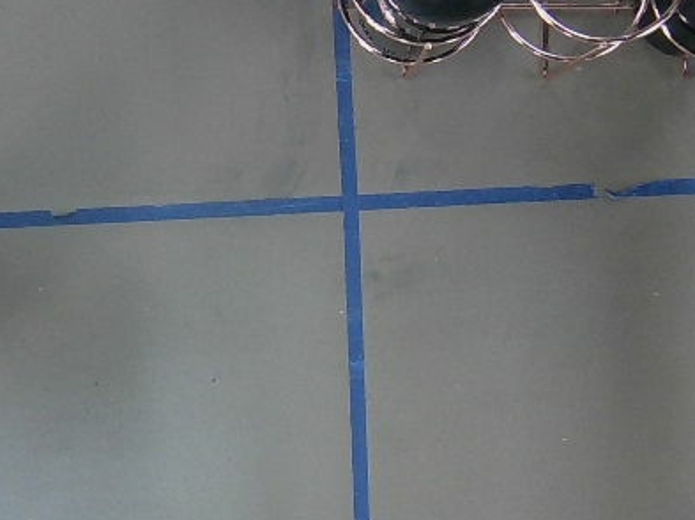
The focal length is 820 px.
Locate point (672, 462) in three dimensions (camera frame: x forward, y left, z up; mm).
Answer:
(534, -210, -131)

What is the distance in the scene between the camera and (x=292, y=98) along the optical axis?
20.11 inches

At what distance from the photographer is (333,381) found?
524 mm

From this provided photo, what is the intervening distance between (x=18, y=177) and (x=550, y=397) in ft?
1.201

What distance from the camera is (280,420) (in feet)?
1.720

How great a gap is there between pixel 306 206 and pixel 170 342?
0.404ft

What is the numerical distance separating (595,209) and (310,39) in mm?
208

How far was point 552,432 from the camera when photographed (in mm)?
530

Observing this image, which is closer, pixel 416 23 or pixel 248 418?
pixel 416 23

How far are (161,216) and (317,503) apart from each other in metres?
0.210

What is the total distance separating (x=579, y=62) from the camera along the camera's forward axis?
497mm

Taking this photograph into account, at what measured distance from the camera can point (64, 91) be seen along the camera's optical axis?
506 mm

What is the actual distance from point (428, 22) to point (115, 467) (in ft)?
1.124

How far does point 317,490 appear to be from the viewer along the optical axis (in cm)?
52.8

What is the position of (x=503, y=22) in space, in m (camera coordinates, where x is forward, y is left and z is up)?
(0.488, -0.092, 0.140)

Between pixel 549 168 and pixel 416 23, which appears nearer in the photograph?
pixel 416 23

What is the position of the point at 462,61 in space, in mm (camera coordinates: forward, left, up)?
(512, -71, 124)

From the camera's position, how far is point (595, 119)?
0.517 m

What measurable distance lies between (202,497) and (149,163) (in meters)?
0.218

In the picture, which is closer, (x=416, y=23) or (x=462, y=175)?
(x=416, y=23)

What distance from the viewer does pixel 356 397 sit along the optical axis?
1.722 feet
